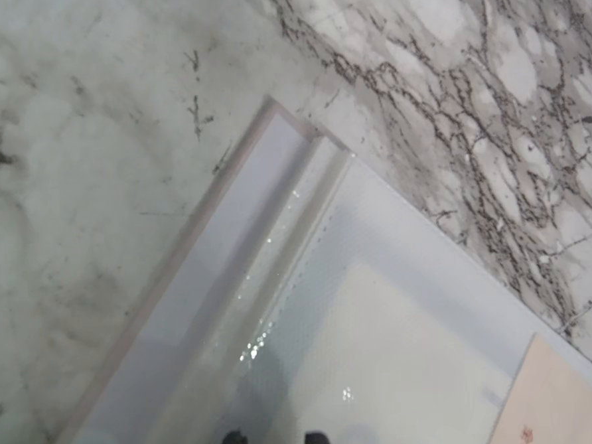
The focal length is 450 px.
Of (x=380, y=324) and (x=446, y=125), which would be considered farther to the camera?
(x=446, y=125)

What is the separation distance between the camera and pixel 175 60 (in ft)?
0.357

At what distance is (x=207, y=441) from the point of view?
0.097 meters

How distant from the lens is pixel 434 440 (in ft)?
0.405

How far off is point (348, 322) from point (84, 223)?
0.220ft

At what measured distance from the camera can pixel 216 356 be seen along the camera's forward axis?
0.331ft

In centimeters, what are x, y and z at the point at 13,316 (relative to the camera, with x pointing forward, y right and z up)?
(8.7, -5.7, -1.8)

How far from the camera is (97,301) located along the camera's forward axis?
95mm

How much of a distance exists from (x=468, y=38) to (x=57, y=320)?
0.156 metres

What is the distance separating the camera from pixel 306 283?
0.364 ft

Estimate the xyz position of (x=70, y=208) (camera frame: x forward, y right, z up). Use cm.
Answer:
(9.4, -4.9, 0.3)

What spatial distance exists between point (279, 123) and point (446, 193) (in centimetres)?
6.3

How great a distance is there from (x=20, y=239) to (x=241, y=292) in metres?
0.049

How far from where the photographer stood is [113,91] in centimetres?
10.1

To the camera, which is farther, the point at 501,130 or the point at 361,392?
the point at 501,130

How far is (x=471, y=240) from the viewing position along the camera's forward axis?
0.152m

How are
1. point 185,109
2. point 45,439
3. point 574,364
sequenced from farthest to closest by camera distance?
point 574,364, point 185,109, point 45,439

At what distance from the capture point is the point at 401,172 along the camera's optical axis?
0.141 metres

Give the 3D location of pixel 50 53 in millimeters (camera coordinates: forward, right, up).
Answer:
(95, -55, 35)

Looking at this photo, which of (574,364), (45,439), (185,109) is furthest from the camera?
(574,364)

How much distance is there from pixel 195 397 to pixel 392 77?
0.105 m

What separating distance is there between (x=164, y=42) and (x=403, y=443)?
11.3 cm

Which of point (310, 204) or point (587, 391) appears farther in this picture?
point (587, 391)
